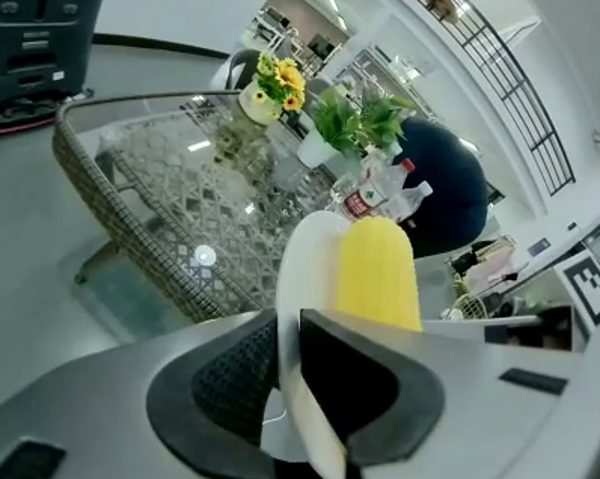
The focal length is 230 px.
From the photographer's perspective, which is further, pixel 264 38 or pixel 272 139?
pixel 264 38

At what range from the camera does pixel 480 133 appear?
3446mm

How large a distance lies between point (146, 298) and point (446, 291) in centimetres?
465.1

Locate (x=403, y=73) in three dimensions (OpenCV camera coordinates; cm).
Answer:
(201.7, -304.2, 338.6)

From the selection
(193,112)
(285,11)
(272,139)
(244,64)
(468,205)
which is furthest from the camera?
(285,11)

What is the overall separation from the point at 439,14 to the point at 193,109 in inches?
195.69

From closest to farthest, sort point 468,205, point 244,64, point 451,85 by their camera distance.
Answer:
point 468,205 → point 244,64 → point 451,85

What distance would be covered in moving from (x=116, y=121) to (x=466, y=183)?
1.113 meters

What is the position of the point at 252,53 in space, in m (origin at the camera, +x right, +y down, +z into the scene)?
(-0.252, -1.012, 0.971)

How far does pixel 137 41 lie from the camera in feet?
3.834

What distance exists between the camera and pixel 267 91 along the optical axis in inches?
19.00

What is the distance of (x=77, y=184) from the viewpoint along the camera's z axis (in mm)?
207

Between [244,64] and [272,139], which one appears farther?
[244,64]

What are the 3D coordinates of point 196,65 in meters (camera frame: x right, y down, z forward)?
(-1.040, -1.733, 1.738)

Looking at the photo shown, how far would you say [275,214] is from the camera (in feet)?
1.422

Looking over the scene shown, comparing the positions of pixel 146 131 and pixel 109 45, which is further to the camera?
pixel 109 45

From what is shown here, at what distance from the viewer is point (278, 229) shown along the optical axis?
419mm

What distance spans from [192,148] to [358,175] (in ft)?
1.368

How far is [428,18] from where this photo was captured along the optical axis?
2.338 m

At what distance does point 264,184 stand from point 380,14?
4392mm

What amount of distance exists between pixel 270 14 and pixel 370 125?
19.755 feet

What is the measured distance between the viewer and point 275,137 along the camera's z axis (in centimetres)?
59.2

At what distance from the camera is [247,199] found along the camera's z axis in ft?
1.310
